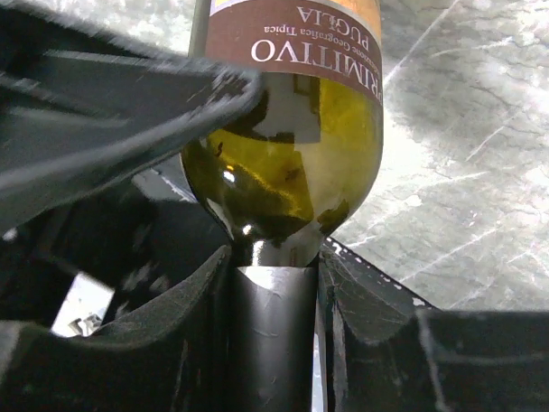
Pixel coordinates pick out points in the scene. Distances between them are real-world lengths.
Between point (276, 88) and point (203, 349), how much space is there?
2.76 inches

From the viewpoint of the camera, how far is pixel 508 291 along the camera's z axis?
0.267 m

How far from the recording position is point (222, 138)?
0.113 metres

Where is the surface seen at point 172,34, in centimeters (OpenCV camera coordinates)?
(-9.8, -16.5, 38.1)

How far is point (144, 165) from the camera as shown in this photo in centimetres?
9.9

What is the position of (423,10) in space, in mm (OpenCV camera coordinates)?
(92, -121, 237)

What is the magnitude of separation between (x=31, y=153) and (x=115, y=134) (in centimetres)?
2.1

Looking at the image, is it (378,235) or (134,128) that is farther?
(378,235)

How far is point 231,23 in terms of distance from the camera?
119 millimetres

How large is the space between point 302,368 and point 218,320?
0.031m

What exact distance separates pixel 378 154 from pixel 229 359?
7.9 cm

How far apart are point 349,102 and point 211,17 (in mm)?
53

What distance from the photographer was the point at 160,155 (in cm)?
9.9

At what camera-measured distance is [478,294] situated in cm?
28.2

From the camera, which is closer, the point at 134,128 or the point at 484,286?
the point at 134,128

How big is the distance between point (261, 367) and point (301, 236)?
0.128ft

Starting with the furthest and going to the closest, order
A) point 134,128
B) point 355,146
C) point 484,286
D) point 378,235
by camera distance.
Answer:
point 378,235, point 484,286, point 355,146, point 134,128

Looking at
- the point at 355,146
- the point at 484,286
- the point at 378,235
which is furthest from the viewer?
the point at 378,235

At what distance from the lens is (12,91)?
9.9 cm

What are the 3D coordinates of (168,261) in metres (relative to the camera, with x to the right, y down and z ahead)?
(-0.050, 0.026, 0.186)

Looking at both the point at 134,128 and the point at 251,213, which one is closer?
the point at 134,128

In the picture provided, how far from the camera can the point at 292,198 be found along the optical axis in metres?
0.115

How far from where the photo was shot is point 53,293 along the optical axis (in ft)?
0.527
